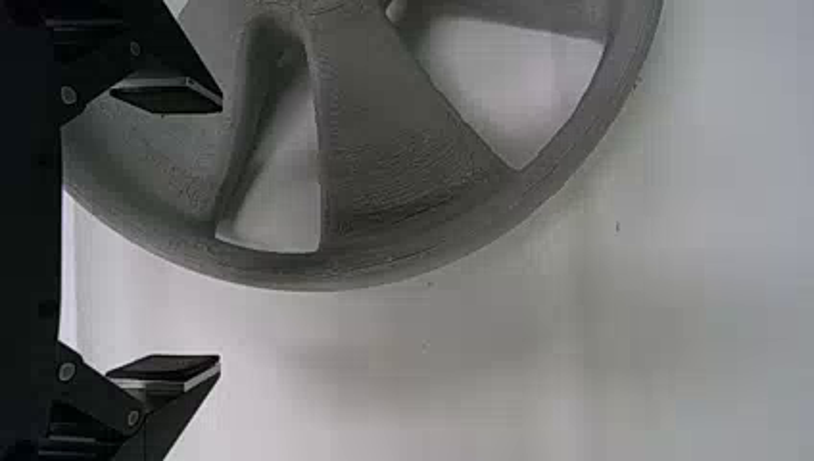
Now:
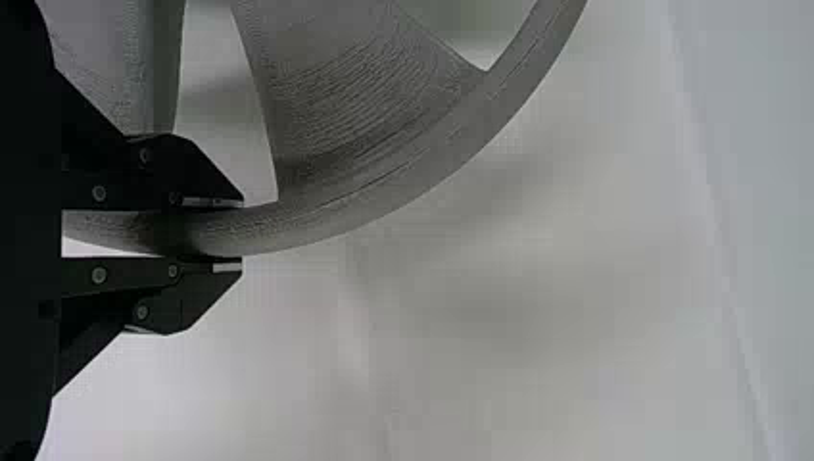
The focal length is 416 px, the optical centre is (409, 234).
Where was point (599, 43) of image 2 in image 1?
out of view
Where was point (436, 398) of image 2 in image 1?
out of view
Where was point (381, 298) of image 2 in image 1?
[609, 430]
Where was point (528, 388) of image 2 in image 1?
out of view
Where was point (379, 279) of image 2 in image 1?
[610, 404]
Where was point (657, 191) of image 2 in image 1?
out of view
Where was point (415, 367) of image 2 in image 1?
out of view
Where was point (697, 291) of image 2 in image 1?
out of view
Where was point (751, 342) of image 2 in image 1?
out of view
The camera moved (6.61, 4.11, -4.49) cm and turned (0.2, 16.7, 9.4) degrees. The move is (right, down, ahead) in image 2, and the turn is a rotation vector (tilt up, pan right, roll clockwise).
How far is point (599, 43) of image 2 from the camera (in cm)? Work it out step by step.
In image 1: out of view, so can't triangulate
Depth by eye ≈ 30.3 cm
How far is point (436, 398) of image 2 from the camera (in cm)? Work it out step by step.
In image 1: out of view, so can't triangulate
Depth by eye ≈ 26.3 cm
